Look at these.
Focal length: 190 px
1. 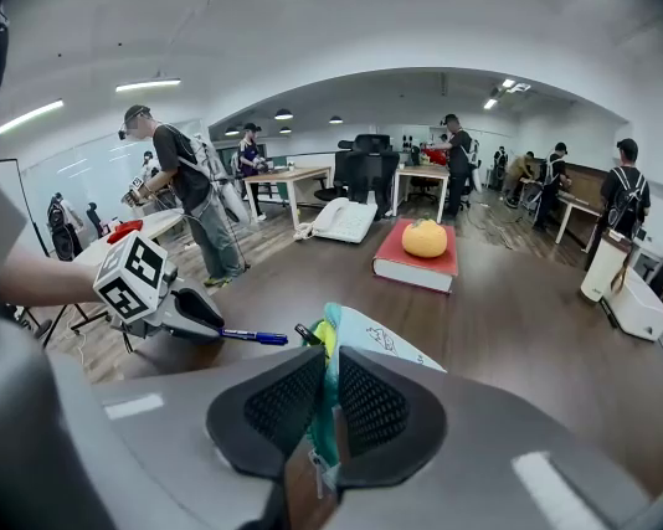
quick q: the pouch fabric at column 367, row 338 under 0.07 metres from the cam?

no

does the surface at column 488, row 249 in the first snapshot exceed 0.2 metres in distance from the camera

yes

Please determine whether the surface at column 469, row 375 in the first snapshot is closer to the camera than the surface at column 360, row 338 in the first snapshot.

no

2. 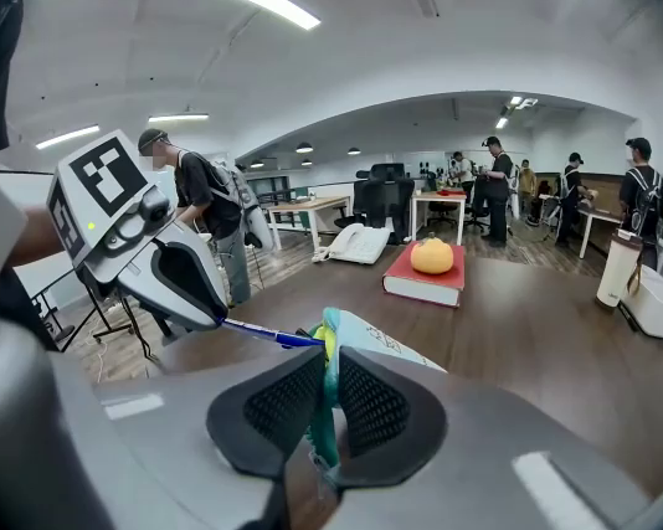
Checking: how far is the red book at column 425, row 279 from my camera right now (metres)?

0.37 metres

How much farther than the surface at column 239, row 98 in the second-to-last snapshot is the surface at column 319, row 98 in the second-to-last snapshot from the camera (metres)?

1.03 metres

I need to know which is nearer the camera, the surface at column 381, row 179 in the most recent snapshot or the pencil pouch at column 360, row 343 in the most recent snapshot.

the pencil pouch at column 360, row 343 in the most recent snapshot

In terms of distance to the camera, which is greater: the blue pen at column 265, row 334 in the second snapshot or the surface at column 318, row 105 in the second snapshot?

the surface at column 318, row 105 in the second snapshot

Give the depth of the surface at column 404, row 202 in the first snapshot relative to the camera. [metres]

3.55 metres

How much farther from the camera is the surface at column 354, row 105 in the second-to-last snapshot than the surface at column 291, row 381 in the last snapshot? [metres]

3.83 metres

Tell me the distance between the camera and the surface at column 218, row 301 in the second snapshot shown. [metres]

0.17 metres

